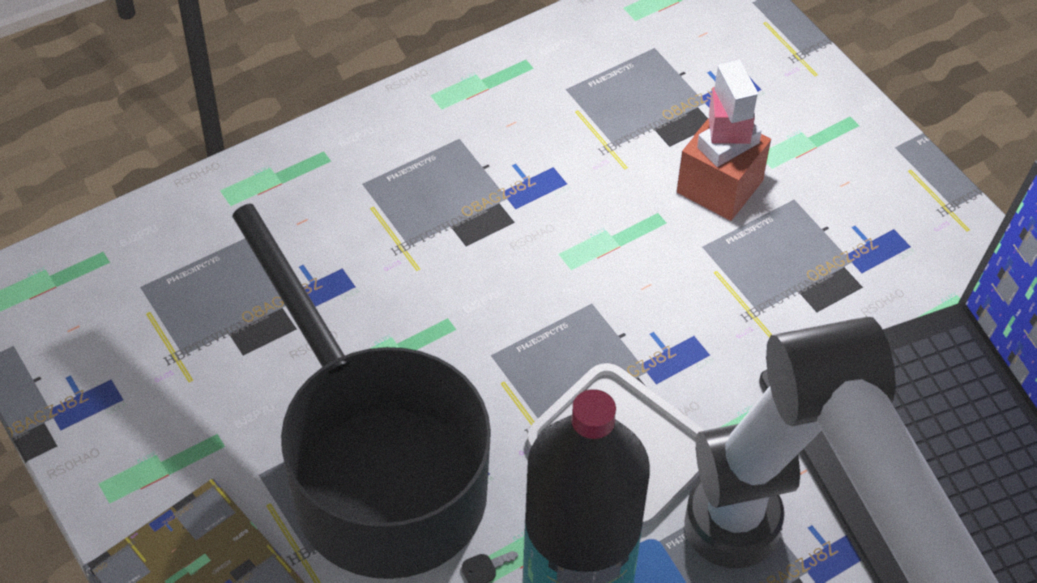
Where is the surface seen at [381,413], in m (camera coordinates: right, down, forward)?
(-0.119, 0.107, 1.580)

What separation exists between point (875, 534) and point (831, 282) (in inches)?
10.61

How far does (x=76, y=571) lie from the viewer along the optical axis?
2386 millimetres

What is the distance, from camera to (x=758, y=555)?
58.51 inches

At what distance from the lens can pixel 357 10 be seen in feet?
9.844

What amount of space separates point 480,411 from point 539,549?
0.626ft

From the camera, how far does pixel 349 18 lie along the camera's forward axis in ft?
9.810

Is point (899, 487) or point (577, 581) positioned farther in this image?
point (577, 581)

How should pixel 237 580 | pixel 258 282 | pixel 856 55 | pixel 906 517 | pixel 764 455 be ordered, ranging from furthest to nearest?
pixel 856 55, pixel 258 282, pixel 237 580, pixel 764 455, pixel 906 517

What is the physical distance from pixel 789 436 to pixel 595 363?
374 millimetres

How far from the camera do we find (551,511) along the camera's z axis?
1.269 meters

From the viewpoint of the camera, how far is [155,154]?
2810 mm

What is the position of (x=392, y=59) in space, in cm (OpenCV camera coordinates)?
(-20.5, -37.8, 293.7)

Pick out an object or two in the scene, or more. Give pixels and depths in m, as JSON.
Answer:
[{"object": "key", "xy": [484, 567], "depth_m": 1.494}, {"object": "bottle", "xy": [585, 497], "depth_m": 1.253}]

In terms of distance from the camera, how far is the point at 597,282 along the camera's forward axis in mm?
1672

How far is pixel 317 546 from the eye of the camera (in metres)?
1.494

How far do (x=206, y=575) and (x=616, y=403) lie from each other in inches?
15.15

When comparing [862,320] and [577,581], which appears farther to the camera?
[577,581]
